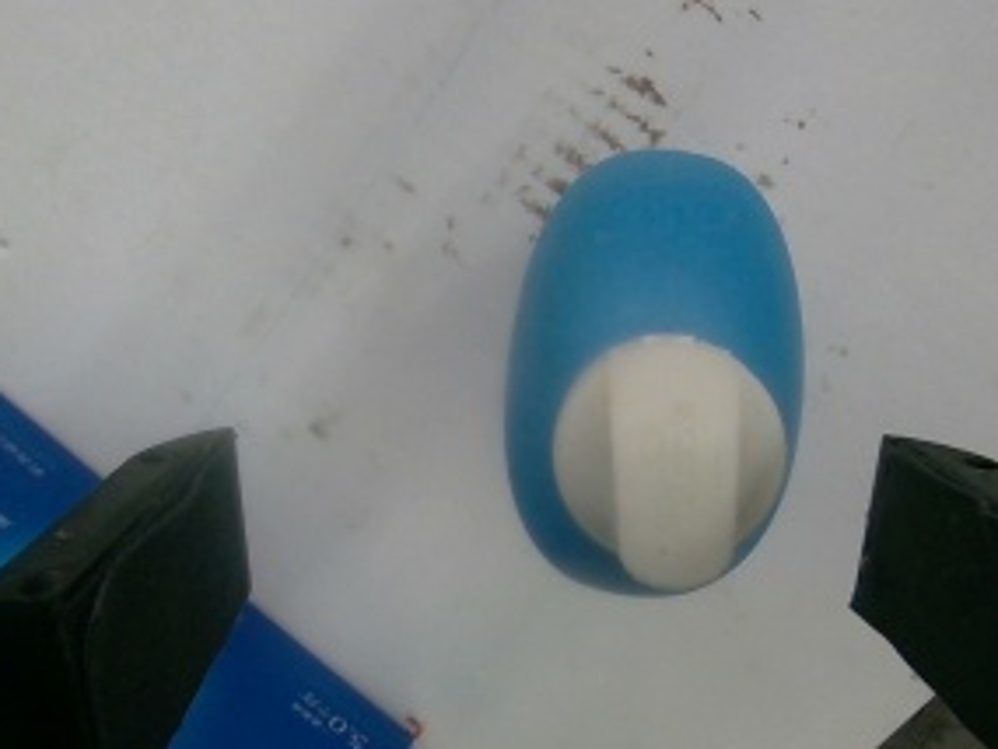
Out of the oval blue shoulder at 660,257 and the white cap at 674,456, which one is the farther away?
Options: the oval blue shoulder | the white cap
the oval blue shoulder
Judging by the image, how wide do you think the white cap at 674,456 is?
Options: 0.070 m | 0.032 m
0.032 m
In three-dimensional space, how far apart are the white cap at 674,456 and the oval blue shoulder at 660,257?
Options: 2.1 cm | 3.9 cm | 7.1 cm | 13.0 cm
3.9 cm
